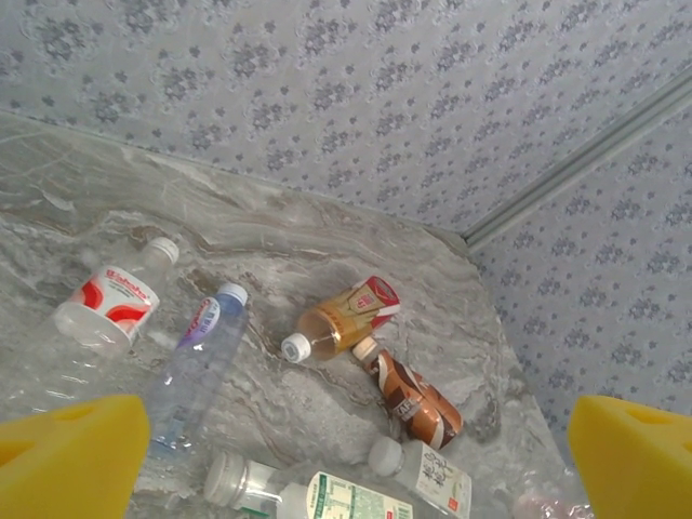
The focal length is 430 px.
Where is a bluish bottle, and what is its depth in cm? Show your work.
Location: (178, 399)
Edges: (152, 454), (234, 285)
Apparent size = √((234 − 152)² + (454 − 285)²) = 188 px
Real size ≈ 17.7 cm
Depth = focal length × real size ÷ apparent size = 430 × 17.7 ÷ 188 = 40.5 cm
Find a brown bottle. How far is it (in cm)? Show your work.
Location: (430, 418)
Edges: (388, 408), (420, 376)
Apparent size = √((420 − 388)² + (408 − 376)²) = 45 px
Real size ≈ 5.8 cm
Depth = focal length × real size ÷ apparent size = 430 × 5.8 ÷ 45 = 55.4 cm
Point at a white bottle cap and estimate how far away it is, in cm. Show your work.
Location: (385, 453)
Edges: (377, 473), (393, 440)
Apparent size = √((393 − 377)² + (473 − 440)²) = 37 px
Real size ≈ 4.1 cm
Depth = focal length × real size ÷ apparent size = 430 × 4.1 ÷ 37 = 47.6 cm
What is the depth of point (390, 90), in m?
0.584
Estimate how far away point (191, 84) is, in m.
0.498
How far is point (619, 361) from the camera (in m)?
0.761
